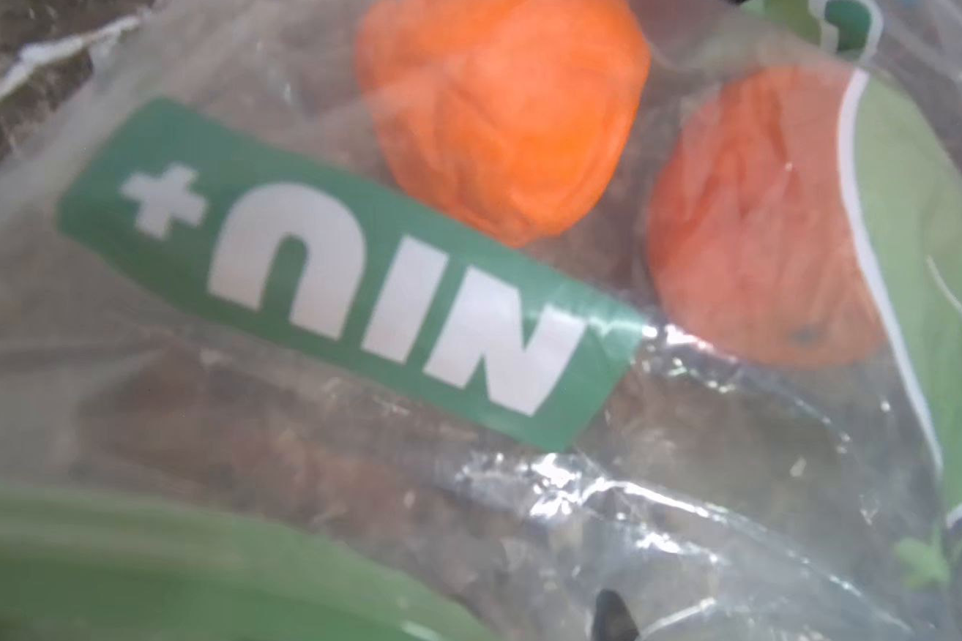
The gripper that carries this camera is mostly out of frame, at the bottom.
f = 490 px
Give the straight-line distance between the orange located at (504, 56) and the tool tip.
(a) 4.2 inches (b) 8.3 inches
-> a
